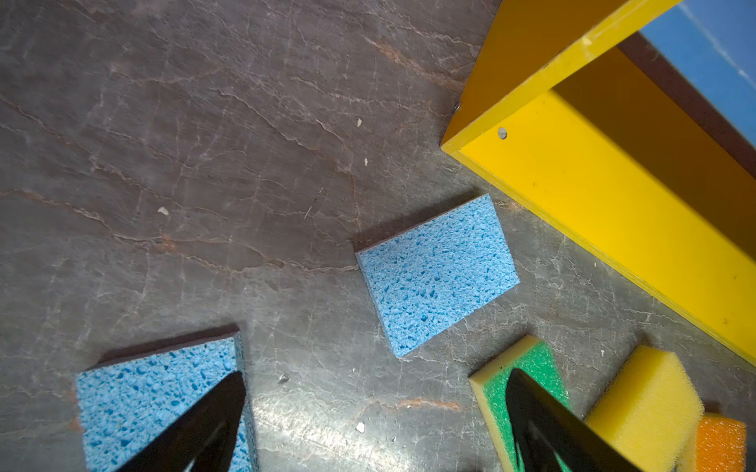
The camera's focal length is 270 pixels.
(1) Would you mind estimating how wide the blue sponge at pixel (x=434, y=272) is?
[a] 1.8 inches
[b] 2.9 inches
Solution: b
